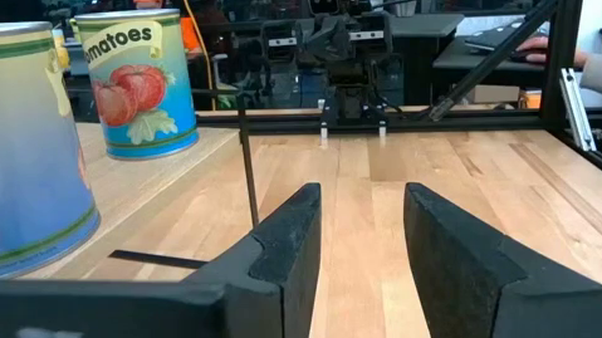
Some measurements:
Q: Measured only along the gripper's pointing direction, how far away from the fingertips is the can at (133, 49)?
A: around 16.4 centimeters
Q: How far is the can at (133, 49) displaced sideways from the gripper fingers?
A: 13.2 centimeters left
Q: Based on the wrist camera, what up or down move of the end effector aligns it with the can at (133, 49)?
A: 1.4 centimeters up
